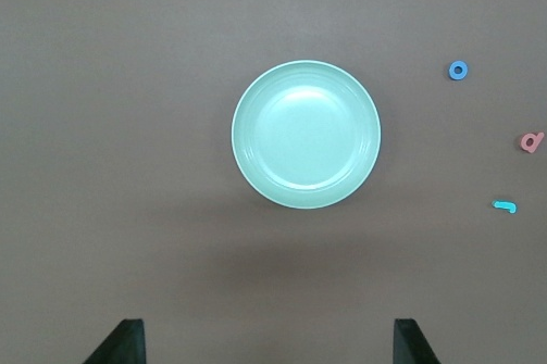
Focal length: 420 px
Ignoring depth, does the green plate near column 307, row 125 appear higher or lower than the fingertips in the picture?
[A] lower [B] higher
B
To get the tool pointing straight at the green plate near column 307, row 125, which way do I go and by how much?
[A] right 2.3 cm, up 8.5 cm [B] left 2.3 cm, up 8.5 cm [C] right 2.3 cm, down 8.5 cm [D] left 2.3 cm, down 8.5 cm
A
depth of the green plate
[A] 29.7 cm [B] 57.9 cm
B
